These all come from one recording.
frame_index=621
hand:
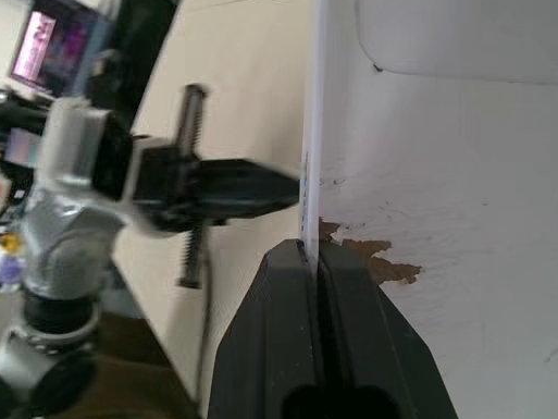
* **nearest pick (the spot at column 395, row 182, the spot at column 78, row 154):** The spot at column 395, row 182
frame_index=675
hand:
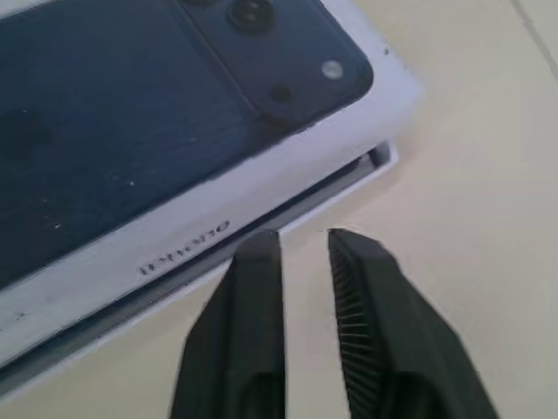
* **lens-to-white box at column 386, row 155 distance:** 162 millimetres
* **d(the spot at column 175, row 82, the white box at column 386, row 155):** 81 millimetres
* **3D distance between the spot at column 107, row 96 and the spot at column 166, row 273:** 57 millimetres
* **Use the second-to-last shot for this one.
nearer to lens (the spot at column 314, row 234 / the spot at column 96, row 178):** The spot at column 314, row 234
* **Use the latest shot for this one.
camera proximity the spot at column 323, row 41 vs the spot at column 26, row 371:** The spot at column 26, row 371
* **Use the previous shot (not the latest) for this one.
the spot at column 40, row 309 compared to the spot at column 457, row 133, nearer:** The spot at column 457, row 133
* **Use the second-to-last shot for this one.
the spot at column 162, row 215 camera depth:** 240 millimetres
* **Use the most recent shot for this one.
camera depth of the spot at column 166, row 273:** 135 millimetres
